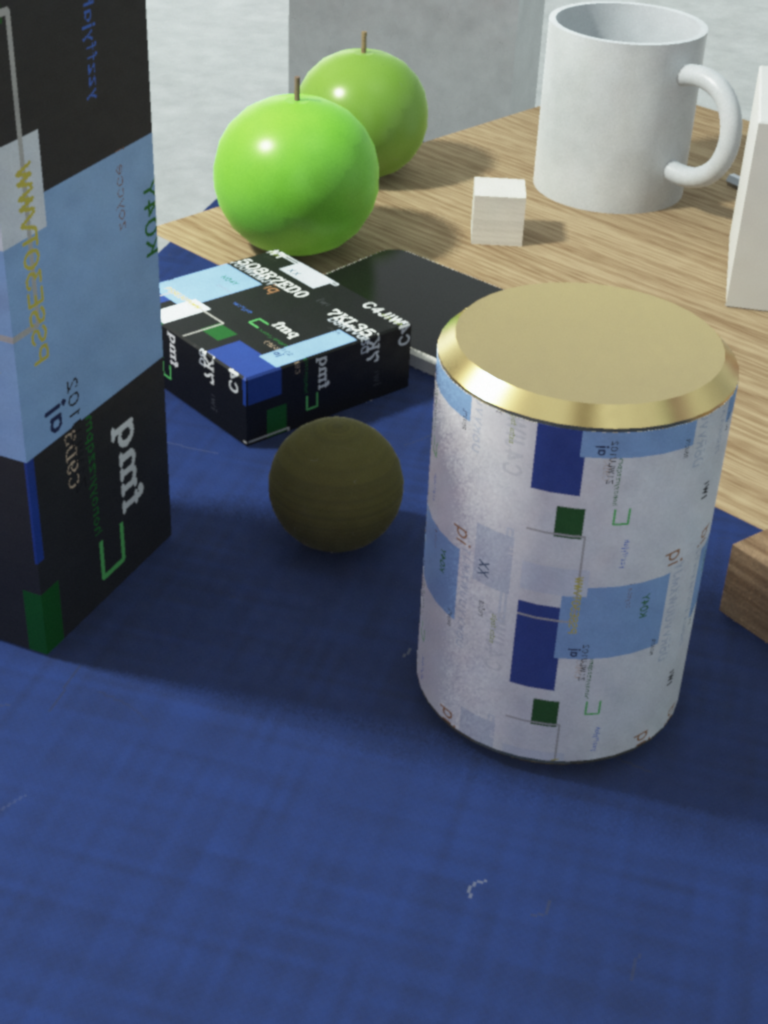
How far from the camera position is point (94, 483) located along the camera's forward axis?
16.80 inches

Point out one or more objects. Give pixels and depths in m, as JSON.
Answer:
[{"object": "mug", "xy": [627, 108], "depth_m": 0.698}, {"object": "cube", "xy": [498, 211], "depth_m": 0.680}]

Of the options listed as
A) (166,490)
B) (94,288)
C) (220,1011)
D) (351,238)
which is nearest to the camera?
(220,1011)

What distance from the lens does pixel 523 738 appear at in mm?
389

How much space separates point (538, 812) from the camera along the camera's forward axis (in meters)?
0.383

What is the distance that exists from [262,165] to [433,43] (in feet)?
6.830

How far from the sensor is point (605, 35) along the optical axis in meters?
0.751

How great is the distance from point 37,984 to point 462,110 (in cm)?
245.8

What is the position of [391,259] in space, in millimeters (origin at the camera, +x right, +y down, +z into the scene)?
(3, -110, 650)

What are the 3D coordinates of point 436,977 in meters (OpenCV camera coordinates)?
(0.012, 0.106, 0.338)

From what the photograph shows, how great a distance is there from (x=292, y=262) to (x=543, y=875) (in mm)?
309

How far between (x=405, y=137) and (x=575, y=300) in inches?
14.41

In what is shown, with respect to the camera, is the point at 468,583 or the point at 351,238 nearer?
the point at 468,583

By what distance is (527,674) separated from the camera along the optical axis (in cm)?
37.8

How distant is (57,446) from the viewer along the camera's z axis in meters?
0.404

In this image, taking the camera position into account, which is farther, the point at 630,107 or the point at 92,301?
the point at 630,107

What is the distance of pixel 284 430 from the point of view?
1.762 ft

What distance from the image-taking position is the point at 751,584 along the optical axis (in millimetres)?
442
